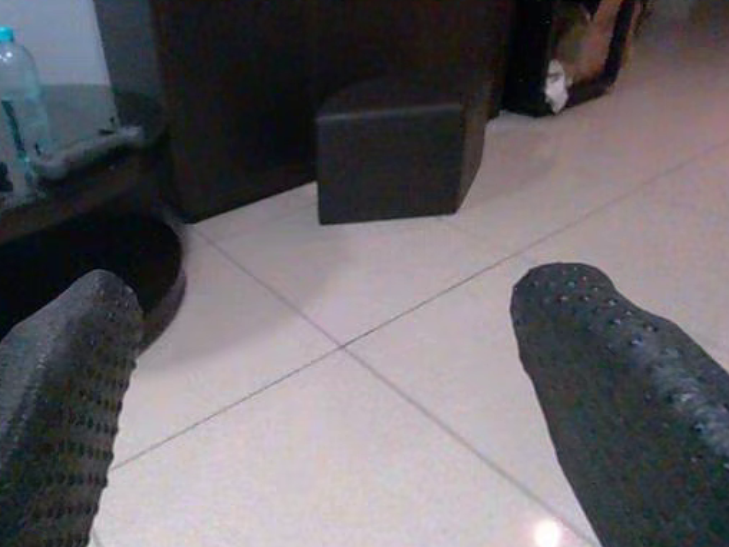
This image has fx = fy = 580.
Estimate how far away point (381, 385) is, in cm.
106.5
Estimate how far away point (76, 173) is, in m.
0.929
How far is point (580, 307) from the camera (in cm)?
8.2
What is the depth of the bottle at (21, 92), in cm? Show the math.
Actual size: about 6.4 cm
Opposite edges: (0, 98), (40, 88)
Size in the image = sqrt((40 - 0)^2 + (98 - 88)^2) = 41 px
Depth = focal length * actual size / size in the image = 580 * 6.4 / 41 = 90.5 cm
